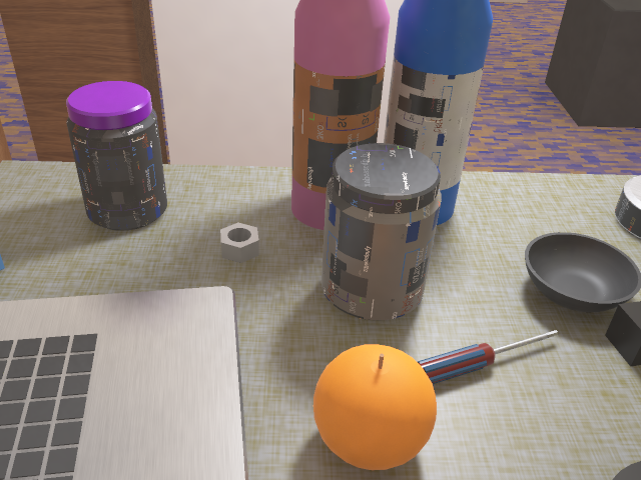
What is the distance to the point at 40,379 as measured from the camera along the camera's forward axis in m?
0.42

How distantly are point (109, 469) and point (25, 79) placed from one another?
1348 millimetres

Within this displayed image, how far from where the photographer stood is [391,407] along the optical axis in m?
0.35

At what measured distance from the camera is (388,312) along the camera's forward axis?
1.577 feet

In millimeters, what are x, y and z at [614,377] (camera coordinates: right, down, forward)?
(211, 99, 456)

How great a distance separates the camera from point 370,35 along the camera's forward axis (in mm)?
482

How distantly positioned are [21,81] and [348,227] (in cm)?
131.4

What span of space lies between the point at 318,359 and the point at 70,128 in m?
0.28

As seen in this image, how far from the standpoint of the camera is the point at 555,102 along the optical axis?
2372 mm

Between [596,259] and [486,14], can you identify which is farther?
[596,259]

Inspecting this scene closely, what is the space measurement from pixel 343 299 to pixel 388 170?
0.11 m

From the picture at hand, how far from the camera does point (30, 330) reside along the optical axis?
45.2 centimetres

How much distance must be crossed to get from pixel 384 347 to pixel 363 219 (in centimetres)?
9.4

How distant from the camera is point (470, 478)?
386mm

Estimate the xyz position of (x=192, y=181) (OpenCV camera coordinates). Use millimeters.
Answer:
(-130, -60, 643)

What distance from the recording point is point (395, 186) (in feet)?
1.42

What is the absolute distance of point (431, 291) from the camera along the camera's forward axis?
0.52 meters

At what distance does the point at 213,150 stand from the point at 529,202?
961 mm

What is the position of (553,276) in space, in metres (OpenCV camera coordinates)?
(0.198, 0.031, 0.539)

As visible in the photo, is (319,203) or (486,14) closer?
(486,14)
